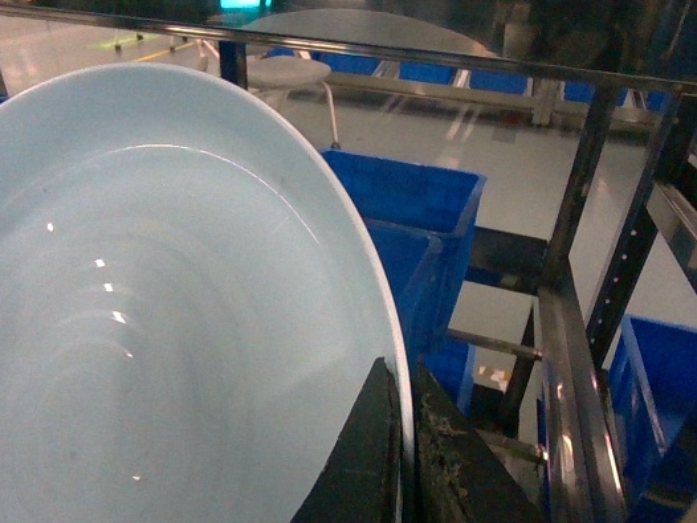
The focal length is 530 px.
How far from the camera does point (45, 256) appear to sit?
15.0 centimetres

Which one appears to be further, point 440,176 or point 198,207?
point 440,176

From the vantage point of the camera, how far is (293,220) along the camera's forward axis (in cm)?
12.0

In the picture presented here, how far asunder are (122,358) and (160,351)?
0.01 meters

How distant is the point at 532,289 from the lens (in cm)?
99.0

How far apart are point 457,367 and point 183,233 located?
3.458ft

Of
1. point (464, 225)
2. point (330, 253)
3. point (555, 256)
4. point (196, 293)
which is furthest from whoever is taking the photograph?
point (555, 256)

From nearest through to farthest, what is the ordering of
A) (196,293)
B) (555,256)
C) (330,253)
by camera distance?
1. (330,253)
2. (196,293)
3. (555,256)

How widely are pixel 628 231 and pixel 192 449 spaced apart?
924 millimetres

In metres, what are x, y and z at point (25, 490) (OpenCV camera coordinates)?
(-0.080, 0.057, 0.131)

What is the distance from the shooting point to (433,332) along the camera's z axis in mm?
676

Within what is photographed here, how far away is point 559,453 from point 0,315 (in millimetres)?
574

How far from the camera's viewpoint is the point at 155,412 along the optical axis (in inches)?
5.00

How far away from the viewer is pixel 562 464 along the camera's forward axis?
561mm

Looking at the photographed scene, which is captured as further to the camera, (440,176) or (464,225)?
(440,176)

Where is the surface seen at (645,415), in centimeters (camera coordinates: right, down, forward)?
(52.4, 27.1, 93.6)

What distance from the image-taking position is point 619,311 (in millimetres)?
951

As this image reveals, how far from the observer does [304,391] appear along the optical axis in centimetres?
11.3

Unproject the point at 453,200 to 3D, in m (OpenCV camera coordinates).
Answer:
(0.202, -0.118, 1.026)

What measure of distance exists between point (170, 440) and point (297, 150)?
0.238ft

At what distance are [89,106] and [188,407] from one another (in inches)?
3.25

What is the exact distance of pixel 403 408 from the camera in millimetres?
84

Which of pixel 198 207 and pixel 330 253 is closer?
pixel 330 253
